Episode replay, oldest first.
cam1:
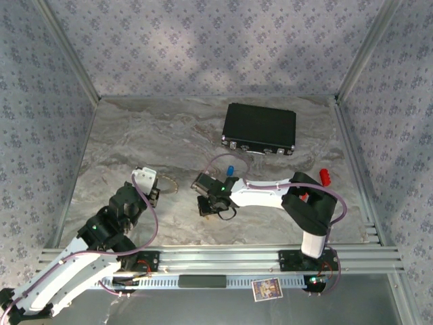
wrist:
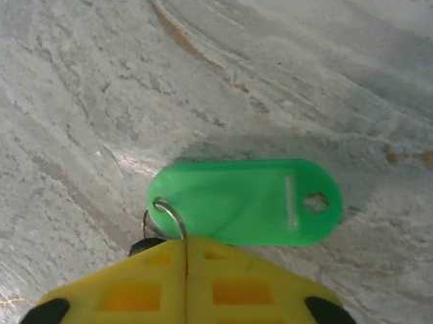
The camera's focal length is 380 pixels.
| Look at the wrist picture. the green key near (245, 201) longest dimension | 1.9 inches |
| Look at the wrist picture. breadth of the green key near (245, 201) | 0.8 inches |
